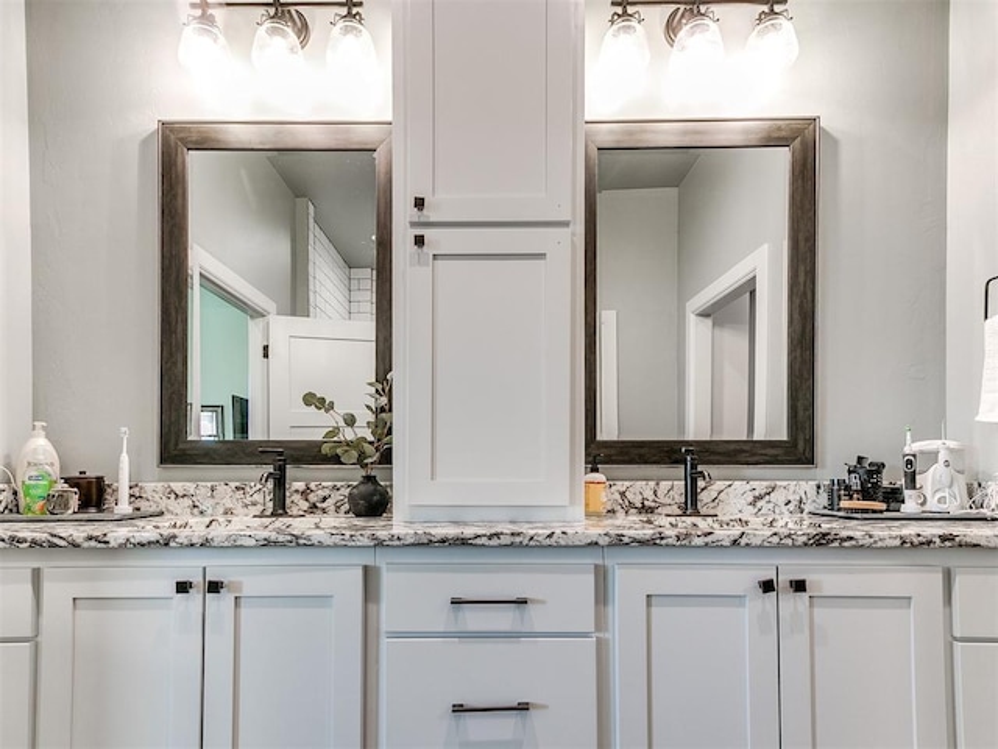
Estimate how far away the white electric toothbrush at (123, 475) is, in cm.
209.6
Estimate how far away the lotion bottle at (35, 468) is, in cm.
207.2
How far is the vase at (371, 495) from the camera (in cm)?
201.2
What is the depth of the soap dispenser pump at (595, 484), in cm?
206.8
